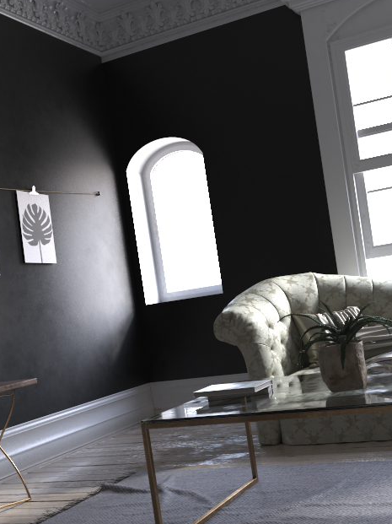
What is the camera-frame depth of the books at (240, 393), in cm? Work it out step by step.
Edge pixels: (199, 394), (272, 387)
True size parallel to the image plane ≈ 34.1 cm
Size in pixels = √((272 - 199)² + (394 - 387)²) = 73 px
Focal length ≈ 750 px
Depth = focal length · true size / size in pixels = 750 · 34.1 / 73 = 350.3 cm
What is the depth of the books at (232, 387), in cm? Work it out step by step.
Edge pixels: (194, 394), (272, 385)
True size parallel to the image plane ≈ 35.8 cm
Size in pixels = √((272 - 194)² + (394 - 385)²) = 79 px
Depth = focal length · true size / size in pixels = 750 · 35.8 / 79 = 339.9 cm
